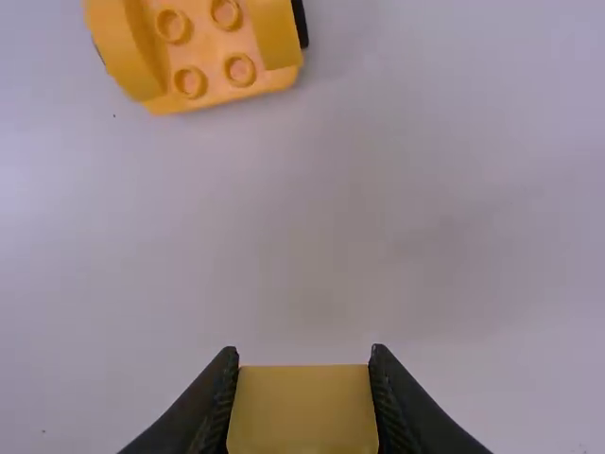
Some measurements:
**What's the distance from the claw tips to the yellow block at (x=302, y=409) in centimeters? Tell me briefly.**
I'd put it at 1.3 cm.

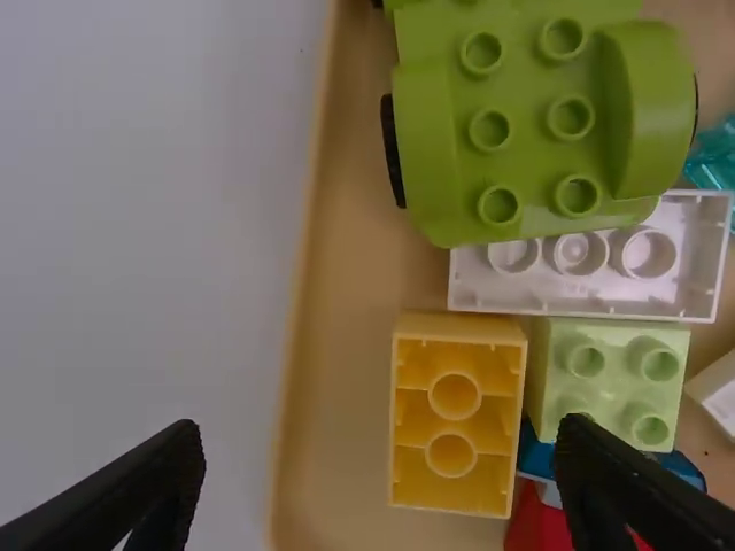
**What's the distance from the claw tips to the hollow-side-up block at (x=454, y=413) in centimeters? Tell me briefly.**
I'd put it at 3.0 cm.

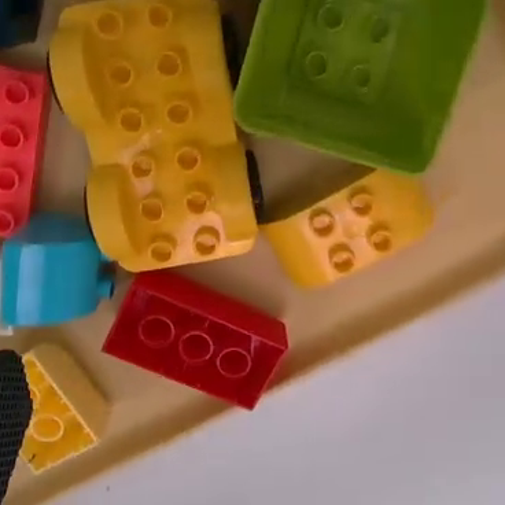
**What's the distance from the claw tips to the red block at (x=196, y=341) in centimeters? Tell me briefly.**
I'd put it at 12.0 cm.

